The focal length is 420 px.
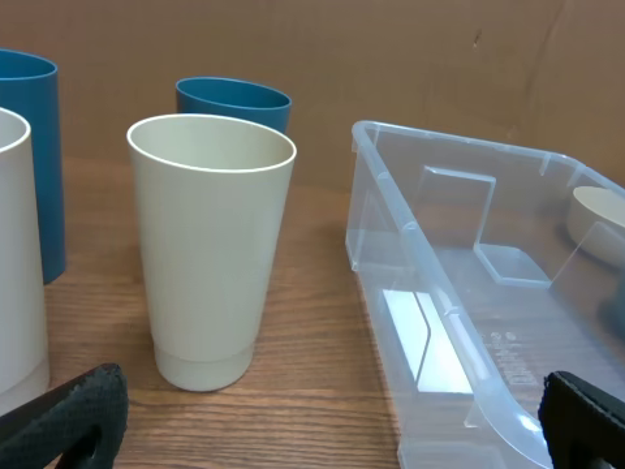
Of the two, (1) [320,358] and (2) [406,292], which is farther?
(1) [320,358]

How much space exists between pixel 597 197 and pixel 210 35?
1.567 feet

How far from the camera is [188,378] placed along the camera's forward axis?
0.28 metres

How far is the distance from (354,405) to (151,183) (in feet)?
0.67

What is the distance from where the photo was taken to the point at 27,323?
22.7cm

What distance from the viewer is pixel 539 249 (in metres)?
0.51

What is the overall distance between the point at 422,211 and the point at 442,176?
0.05 metres

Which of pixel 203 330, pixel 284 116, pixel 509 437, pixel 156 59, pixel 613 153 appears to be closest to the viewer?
pixel 509 437

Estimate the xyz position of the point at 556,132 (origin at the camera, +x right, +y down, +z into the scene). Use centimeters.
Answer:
(36.6, -15.3, 61.0)

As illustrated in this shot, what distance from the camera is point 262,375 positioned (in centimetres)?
31.0

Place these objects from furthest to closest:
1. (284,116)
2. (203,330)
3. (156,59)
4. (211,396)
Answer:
(156,59) → (284,116) → (211,396) → (203,330)

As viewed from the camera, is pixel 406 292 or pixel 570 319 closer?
pixel 406 292

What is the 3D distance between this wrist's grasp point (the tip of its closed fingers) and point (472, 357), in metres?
0.09

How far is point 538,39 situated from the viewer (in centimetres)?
53.9

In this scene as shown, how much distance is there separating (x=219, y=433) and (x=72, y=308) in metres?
0.16

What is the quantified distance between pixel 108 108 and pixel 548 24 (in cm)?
57.8

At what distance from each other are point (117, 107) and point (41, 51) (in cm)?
9.7

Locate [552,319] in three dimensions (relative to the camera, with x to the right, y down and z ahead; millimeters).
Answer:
(249, 88, 422)

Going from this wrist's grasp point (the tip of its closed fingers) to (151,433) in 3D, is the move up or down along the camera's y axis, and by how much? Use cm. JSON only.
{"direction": "down", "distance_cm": 8.6}

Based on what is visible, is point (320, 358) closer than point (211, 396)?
No

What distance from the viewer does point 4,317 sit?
0.691ft

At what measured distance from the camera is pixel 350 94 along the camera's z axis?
562 millimetres

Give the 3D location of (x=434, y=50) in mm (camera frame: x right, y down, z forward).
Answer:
(158, -239, 538)

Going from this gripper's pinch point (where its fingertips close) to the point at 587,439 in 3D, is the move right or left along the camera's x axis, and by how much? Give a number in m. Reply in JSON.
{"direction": "right", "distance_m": 0.047}

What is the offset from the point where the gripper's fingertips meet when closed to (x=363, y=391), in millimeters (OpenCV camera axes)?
(34, 82, 216)

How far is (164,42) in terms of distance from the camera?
1.686ft

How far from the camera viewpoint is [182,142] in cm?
26.4
